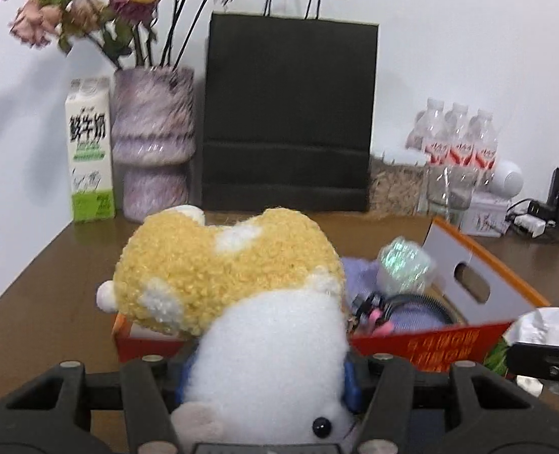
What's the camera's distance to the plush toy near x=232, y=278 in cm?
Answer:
Approximately 13cm.
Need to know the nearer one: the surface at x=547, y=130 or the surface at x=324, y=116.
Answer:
The surface at x=324, y=116 sits closer.
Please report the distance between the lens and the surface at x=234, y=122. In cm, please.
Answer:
It's about 54cm away.
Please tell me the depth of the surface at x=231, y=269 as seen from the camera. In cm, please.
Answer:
That's 13cm.
